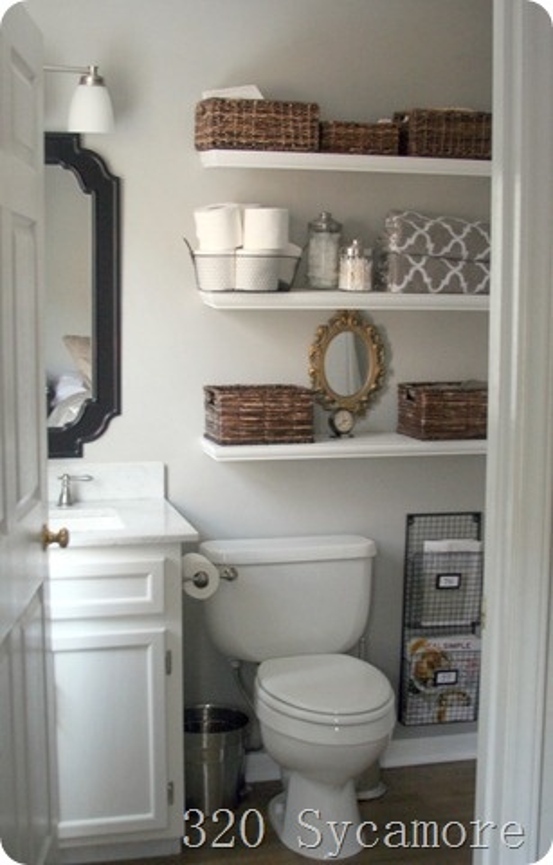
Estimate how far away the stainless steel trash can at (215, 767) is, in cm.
326.4
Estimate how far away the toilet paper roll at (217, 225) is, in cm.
316.6
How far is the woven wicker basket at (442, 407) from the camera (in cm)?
340.0
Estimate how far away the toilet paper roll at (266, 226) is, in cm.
316.6
